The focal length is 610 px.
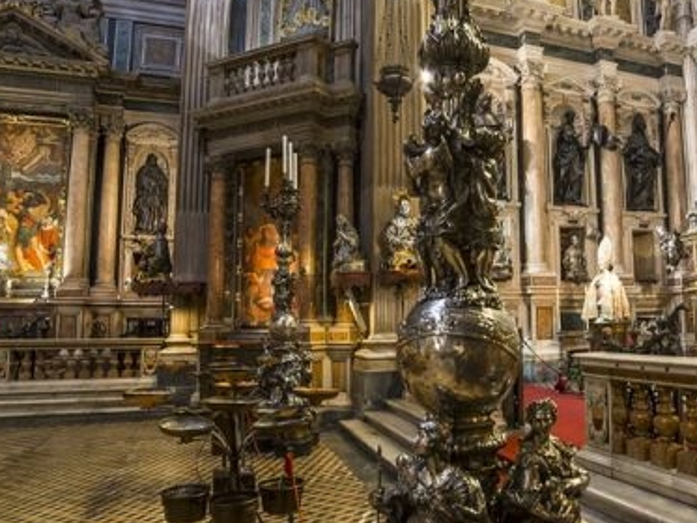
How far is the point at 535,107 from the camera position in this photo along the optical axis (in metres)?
11.7

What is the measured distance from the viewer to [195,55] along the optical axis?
37.7ft

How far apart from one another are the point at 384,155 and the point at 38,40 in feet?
33.9

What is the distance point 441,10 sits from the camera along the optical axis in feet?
6.80

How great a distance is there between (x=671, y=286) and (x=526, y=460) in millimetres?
11721

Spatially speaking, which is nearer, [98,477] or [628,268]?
[98,477]

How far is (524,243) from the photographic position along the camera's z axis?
11.6 metres

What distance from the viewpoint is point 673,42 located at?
40.7 ft

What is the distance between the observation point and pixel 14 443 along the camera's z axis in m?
8.38

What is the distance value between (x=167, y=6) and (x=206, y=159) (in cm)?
809

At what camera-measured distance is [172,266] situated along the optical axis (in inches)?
444

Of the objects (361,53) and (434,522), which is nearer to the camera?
(434,522)

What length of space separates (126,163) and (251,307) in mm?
7362

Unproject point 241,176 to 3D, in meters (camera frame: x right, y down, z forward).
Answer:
(-1.71, -1.46, 10.95)

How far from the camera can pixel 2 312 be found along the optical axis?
48.8 ft

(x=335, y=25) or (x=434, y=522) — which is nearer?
(x=434, y=522)

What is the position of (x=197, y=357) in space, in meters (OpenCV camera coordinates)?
(-2.28, 1.51, 10.40)

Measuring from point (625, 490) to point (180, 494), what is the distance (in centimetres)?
230

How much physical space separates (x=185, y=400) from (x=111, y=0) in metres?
11.7

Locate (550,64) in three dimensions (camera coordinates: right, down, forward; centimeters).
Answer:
(423, -414, 1215)

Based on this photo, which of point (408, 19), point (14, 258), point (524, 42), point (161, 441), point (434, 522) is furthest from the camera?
point (14, 258)

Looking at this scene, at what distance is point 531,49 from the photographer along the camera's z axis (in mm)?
11837

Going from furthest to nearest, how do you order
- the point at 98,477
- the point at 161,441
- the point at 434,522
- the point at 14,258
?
the point at 14,258, the point at 161,441, the point at 98,477, the point at 434,522
